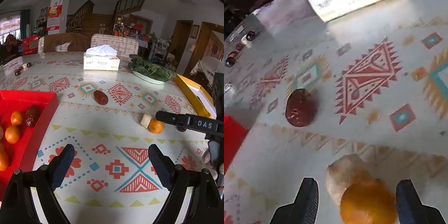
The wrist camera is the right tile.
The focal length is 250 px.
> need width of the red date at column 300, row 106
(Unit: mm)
Roughly 31 millimetres.
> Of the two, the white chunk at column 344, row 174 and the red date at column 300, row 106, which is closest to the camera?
The white chunk.
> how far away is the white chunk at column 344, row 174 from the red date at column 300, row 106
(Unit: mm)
Roughly 105 millimetres.
